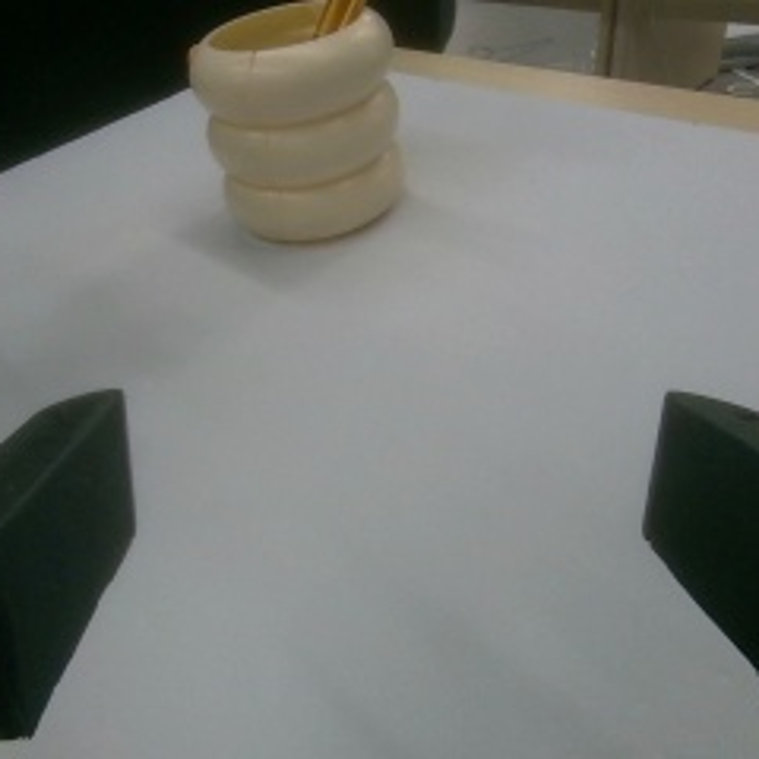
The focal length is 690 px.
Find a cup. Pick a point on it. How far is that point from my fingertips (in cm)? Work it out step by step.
Where the fingertips would meet: at (379, 419), depth ≈ 11.2 cm
Cup: at (295, 93), depth ≈ 31.3 cm
Ahead = object depth − fingertip depth = 31.3 − 11.2 = 20.1 cm
Right of the fingertips ≈ -2.2 cm
Down from the fingertips ≈ -13.7 cm
Total distance = √(ahead² + right² + down²) = √(20.1² + (-2.2)² + (-13.7)²) = 24.4 cm
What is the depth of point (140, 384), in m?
0.31
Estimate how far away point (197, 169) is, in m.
0.47
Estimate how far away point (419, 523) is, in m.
0.23
